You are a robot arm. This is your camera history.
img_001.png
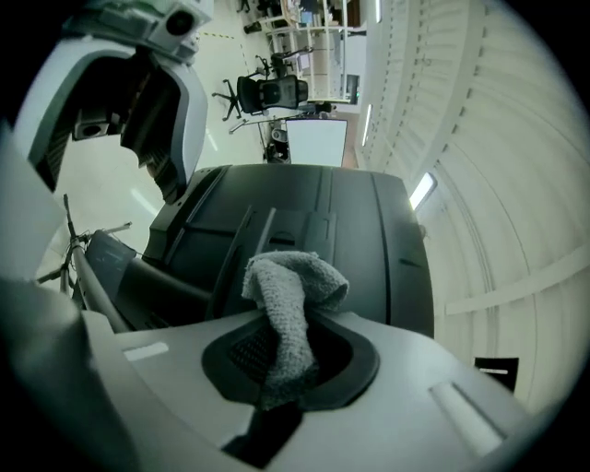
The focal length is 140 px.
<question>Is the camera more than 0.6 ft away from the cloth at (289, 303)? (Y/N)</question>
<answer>N</answer>
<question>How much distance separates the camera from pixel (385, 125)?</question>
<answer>8.0 ft</answer>
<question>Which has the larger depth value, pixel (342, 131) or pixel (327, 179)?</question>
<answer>pixel (342, 131)</answer>
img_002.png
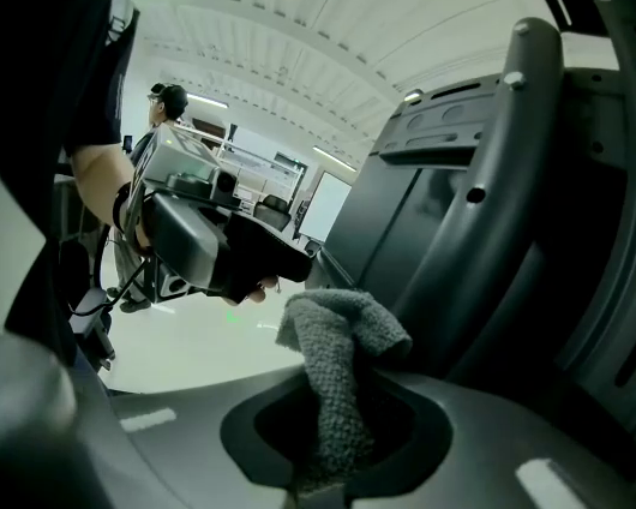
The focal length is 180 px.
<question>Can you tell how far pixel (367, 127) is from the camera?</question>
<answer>9.2 ft</answer>
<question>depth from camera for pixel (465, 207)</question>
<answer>0.3 ft</answer>
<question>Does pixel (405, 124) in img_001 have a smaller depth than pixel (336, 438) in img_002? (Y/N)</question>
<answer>N</answer>
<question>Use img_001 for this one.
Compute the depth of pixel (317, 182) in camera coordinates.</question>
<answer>1.1 ft</answer>
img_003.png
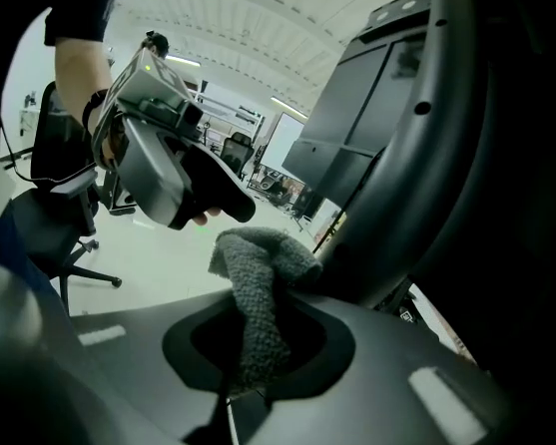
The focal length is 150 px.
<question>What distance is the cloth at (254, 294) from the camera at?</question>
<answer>0.3 ft</answer>
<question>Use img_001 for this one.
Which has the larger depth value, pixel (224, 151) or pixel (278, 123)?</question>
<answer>pixel (278, 123)</answer>
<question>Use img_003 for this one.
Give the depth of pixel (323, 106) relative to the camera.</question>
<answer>1.3 ft</answer>
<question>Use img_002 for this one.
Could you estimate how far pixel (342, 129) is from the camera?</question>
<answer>10.2 ft</answer>
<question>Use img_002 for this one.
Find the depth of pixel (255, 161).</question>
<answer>14.3 ft</answer>
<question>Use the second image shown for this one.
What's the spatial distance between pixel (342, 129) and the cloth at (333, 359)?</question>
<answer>12.9 ft</answer>
